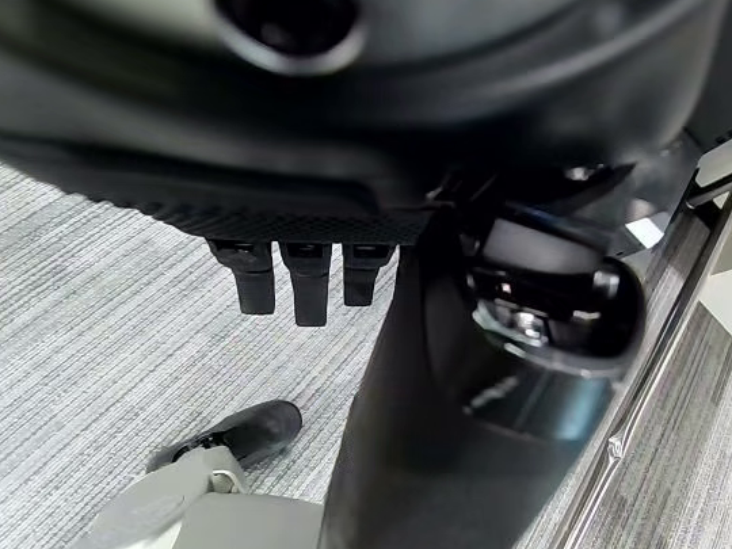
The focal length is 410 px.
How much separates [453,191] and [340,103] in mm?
25

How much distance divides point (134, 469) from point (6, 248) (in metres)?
0.342

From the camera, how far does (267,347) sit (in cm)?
62.1

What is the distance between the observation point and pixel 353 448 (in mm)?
96

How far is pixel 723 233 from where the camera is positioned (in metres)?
0.747

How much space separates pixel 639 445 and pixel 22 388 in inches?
39.04

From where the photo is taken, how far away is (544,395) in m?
0.065

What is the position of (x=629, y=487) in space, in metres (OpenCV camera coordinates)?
(0.480, 0.387, 0.720)

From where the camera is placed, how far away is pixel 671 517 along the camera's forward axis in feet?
2.397

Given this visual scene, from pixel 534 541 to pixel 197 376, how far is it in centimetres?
59.0

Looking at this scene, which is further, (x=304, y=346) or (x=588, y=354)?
(x=304, y=346)

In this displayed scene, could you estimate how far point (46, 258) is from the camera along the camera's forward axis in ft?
1.859

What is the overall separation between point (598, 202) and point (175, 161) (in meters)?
0.070

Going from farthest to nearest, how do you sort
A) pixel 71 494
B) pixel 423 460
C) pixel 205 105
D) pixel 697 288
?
pixel 697 288, pixel 71 494, pixel 423 460, pixel 205 105

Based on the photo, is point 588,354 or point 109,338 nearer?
point 588,354

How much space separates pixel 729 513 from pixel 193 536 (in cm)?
105.5

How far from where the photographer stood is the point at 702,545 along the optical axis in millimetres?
734

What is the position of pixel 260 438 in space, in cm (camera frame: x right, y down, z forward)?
(-13.7, 21.3, 52.5)

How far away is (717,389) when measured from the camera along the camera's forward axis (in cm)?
83.0

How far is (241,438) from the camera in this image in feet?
1.690

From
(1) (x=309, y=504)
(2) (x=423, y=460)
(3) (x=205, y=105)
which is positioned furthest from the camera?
(1) (x=309, y=504)

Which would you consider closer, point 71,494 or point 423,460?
point 423,460

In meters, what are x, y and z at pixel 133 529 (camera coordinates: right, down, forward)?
(-0.117, 0.128, 0.202)
